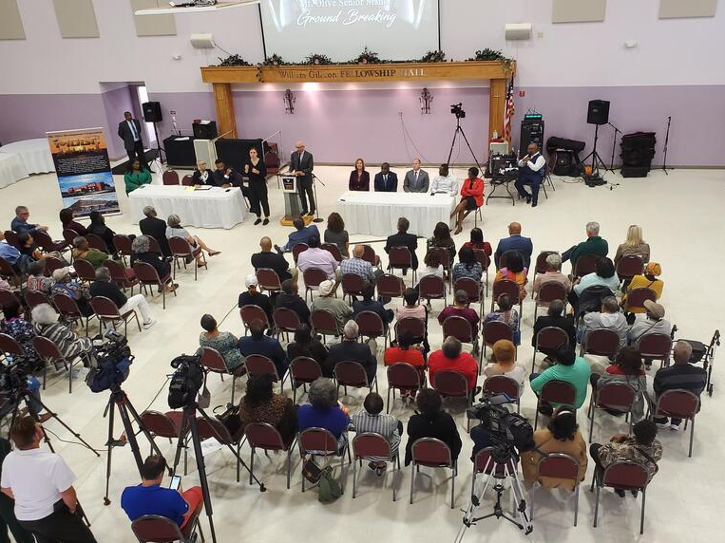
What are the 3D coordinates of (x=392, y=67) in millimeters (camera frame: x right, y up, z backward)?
(662, 4435, -14131)

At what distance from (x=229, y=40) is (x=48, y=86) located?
5.31 m

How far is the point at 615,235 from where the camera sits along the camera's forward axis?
1096 centimetres

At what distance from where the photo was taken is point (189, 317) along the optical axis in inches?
360

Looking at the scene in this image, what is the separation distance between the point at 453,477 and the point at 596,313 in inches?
95.7

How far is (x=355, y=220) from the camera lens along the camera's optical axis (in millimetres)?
11484

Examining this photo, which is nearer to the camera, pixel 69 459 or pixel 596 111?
pixel 69 459

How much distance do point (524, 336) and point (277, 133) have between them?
392 inches

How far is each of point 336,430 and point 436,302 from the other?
3.78m

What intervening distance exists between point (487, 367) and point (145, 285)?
5.75 m

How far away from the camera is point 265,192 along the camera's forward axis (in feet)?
41.1

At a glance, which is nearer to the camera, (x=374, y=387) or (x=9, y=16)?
(x=374, y=387)

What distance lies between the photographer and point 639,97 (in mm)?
13804

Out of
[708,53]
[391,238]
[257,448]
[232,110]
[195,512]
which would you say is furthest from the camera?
[232,110]

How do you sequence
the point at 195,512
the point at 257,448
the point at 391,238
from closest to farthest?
the point at 195,512 < the point at 257,448 < the point at 391,238

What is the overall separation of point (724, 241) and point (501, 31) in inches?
254

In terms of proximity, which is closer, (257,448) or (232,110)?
(257,448)

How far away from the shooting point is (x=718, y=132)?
13791mm

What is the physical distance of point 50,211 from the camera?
46.2 feet

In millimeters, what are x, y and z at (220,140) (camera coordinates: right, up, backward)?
(-3337, 3104, -15370)

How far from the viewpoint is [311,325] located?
756 cm

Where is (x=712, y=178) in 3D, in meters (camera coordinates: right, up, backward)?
(7.27, 1.93, -13.48)

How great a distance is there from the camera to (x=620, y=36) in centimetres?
1341
